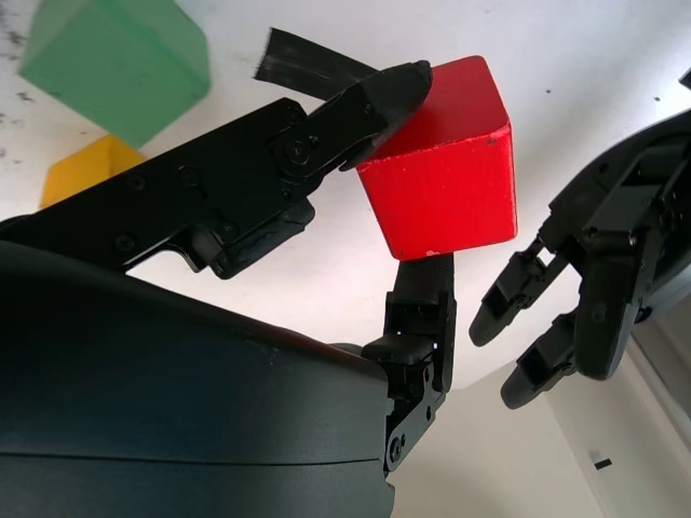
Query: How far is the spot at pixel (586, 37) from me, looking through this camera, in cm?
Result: Around 25.5 cm.
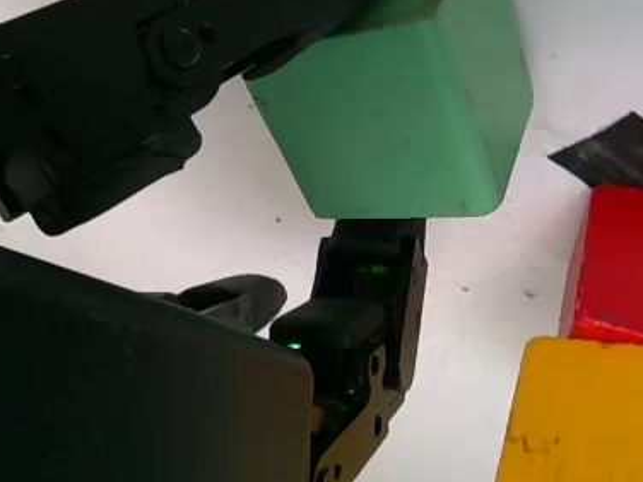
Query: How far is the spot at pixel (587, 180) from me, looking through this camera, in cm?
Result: Around 20.8 cm.
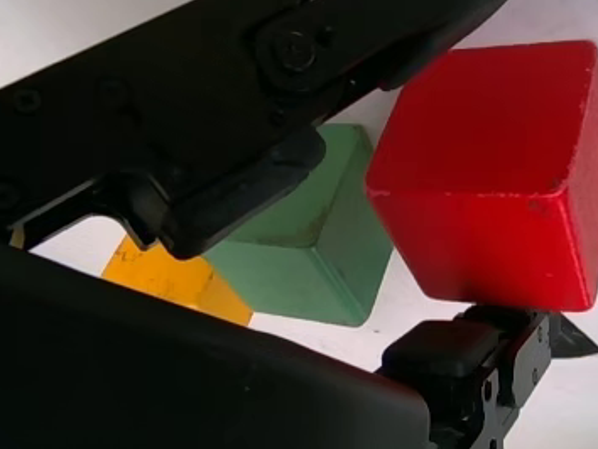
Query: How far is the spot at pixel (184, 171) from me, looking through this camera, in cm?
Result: Around 8.4 cm.
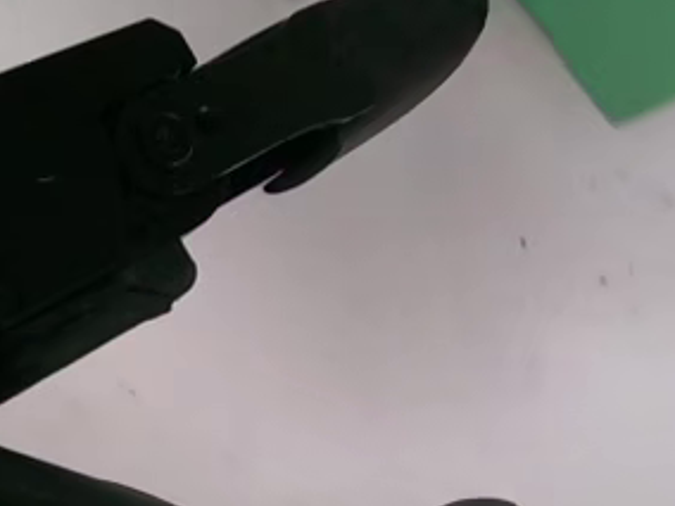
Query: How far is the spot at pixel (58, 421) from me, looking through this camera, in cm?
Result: Around 50.9 cm.
